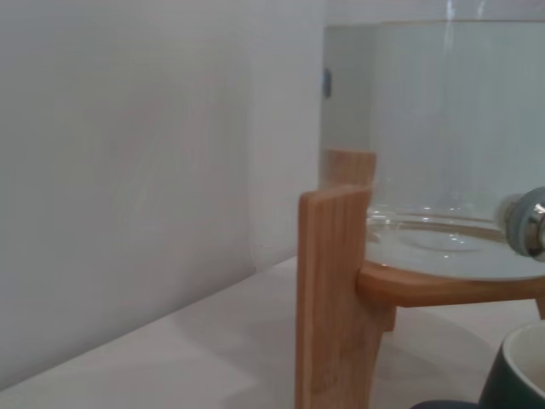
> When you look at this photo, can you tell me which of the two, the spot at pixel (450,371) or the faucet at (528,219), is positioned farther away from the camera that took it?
The spot at pixel (450,371)
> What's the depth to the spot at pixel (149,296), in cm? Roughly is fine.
Roughly 42 centimetres
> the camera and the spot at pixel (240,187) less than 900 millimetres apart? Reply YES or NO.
YES
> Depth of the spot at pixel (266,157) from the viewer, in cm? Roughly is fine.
Roughly 49 centimetres
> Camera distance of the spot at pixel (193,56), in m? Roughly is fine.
Roughly 0.40 metres
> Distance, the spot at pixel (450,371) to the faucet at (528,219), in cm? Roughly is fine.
Roughly 17 centimetres
